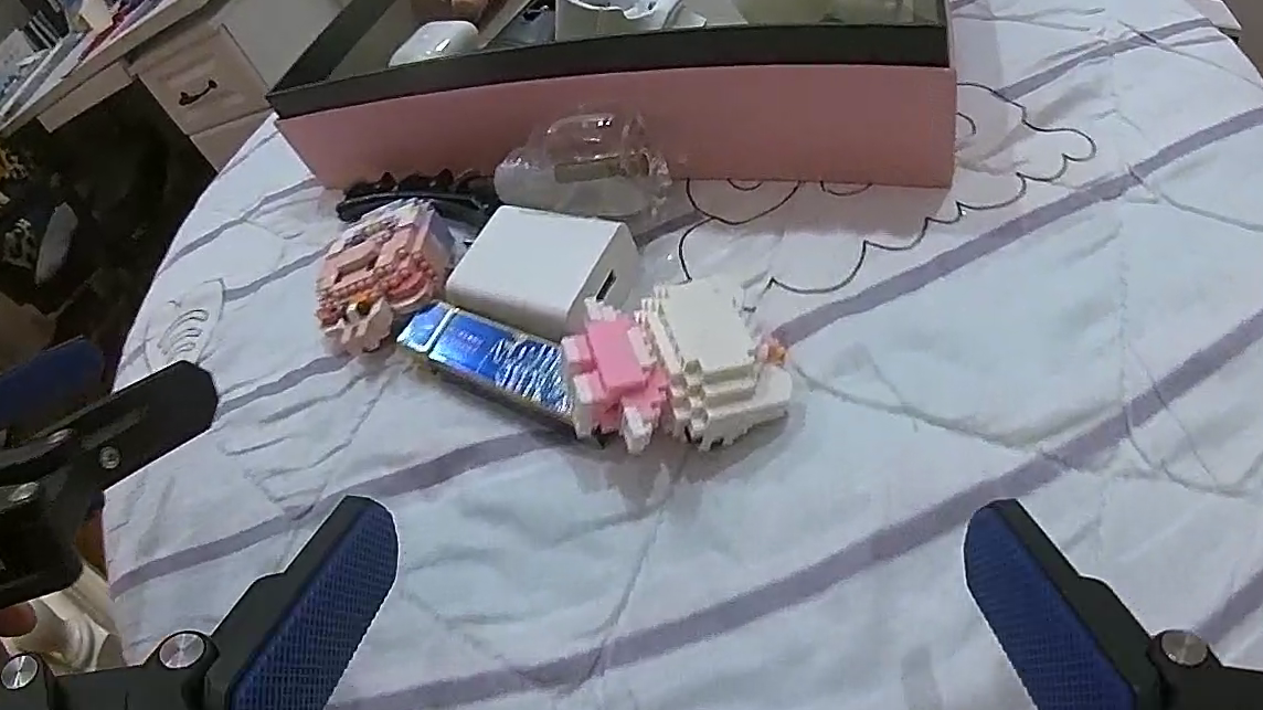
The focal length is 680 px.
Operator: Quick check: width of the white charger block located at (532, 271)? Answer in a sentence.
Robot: From the image, the width of the white charger block located at (532, 271) is estimated at 57 millimetres.
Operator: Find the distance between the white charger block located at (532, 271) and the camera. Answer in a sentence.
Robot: Measured from the camera, the white charger block located at (532, 271) is 202 millimetres away.
